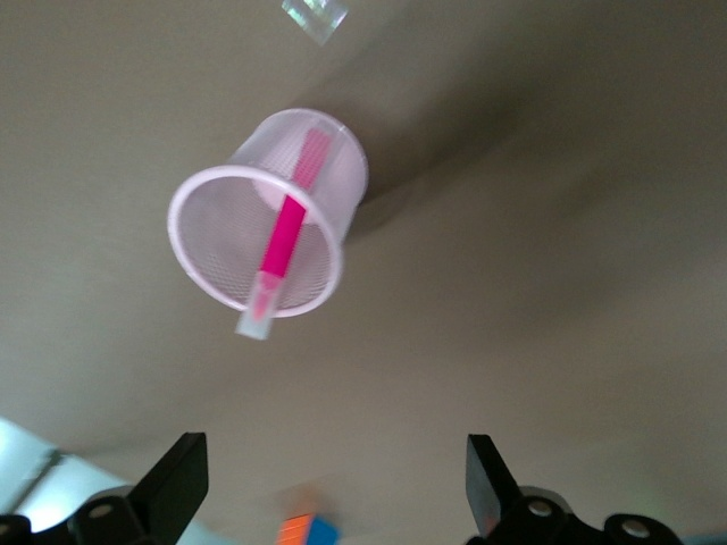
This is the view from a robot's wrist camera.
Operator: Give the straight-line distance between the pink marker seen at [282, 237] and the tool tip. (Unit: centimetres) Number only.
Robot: 11.8
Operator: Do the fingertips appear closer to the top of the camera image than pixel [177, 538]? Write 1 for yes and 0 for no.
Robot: 1
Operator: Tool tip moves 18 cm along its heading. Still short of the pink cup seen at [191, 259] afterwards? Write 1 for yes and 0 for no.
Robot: 0
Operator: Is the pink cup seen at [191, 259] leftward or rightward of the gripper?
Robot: left
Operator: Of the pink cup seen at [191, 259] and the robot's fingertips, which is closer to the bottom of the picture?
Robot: the robot's fingertips
